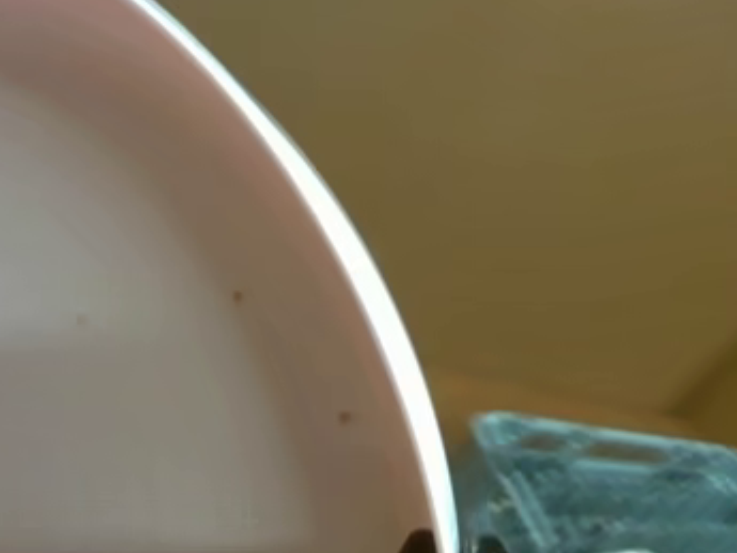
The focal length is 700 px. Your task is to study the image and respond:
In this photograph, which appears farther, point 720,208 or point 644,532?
point 720,208

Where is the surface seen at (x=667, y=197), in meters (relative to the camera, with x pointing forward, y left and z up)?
(0.793, -0.355, 0.094)

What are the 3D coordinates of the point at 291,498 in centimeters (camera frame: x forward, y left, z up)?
(11.5, 1.3, -3.7)

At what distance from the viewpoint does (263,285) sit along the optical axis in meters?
0.112

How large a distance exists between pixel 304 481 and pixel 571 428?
61.1 cm

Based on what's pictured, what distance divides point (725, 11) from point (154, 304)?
0.709 metres

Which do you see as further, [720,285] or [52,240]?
[720,285]

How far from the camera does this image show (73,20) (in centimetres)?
11.4

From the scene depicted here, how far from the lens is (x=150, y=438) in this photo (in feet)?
0.422

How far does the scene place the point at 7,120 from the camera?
0.130 m

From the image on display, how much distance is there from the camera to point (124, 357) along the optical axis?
0.130m

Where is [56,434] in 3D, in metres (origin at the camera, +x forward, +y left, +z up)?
(0.137, 0.059, -0.030)

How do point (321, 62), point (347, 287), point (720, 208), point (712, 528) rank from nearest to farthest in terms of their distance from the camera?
point (347, 287) → point (321, 62) → point (712, 528) → point (720, 208)

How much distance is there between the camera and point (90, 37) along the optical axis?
114mm

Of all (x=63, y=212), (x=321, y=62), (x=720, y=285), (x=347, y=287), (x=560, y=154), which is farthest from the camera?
(x=720, y=285)

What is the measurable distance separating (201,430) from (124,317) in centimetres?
2.5

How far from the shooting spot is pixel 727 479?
83.2cm

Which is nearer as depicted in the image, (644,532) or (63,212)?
(63,212)

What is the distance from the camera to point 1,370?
0.142 m

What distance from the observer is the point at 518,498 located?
53.0 centimetres

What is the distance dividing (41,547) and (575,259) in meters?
0.743

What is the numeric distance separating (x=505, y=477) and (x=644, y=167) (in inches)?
15.74

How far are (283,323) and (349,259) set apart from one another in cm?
1.9
